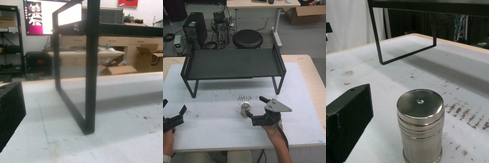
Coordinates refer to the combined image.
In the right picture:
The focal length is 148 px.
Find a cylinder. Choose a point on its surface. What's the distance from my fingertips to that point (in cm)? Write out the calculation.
Where the fingertips would meet: at (437, 89), depth ≈ 11.2 cm
Cylinder: at (420, 125), depth ≈ 11.6 cm
Ahead = object depth - fingertip depth = 11.6 - 11.2 = 0.4 cm
Right of the fingertips ≈ -1.3 cm
Down from the fingertips ≈ 2.8 cm
Straight-line distance = sqrt(ahead^2 + right^2 + down^2) = sqrt(0.4^2 + (-1.3)^2 + 2.8^2) = 3.1 cm
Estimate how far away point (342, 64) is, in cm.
39.7
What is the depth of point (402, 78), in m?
0.322
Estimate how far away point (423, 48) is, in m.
0.481
